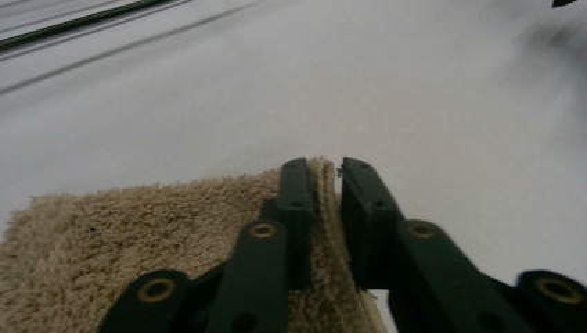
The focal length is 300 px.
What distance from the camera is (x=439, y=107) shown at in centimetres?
20.0

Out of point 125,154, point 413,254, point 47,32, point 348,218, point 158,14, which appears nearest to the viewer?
point 413,254

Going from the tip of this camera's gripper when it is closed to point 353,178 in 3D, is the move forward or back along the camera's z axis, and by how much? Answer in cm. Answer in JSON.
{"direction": "back", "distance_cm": 2.7}

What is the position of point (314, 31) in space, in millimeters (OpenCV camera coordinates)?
(15, -95, 209)

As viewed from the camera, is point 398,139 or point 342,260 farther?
point 398,139

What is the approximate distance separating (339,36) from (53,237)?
0.197m

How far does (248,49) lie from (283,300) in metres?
0.171

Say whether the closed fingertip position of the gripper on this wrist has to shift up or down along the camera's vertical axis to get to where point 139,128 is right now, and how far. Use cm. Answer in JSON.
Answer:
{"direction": "up", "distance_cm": 2.6}

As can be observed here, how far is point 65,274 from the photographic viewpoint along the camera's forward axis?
8.6 cm

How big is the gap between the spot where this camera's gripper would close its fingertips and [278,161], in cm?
4.6

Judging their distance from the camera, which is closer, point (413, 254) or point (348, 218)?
point (413, 254)

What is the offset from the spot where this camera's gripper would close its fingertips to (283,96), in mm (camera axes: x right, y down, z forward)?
(-16, -49, 63)

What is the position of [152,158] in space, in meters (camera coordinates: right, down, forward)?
(-0.067, -0.004, 0.142)

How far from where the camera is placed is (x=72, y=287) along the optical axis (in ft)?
0.279

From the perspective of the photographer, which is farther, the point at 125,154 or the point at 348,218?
the point at 125,154

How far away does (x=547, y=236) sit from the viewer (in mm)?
168

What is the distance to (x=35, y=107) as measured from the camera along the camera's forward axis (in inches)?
5.57

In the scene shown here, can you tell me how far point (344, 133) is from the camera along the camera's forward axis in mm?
173

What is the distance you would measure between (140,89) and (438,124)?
0.177m

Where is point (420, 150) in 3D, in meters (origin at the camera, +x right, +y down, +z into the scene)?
(0.075, -0.010, 0.179)

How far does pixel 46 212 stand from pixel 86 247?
0.080ft

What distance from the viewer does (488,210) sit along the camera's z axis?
0.168m

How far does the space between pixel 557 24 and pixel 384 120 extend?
0.250 meters

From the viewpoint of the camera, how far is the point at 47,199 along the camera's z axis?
0.404ft

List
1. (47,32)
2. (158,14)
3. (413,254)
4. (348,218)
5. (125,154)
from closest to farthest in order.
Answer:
(413,254), (348,218), (125,154), (47,32), (158,14)

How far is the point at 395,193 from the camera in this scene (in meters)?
0.161

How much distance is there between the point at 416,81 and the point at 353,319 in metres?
0.173
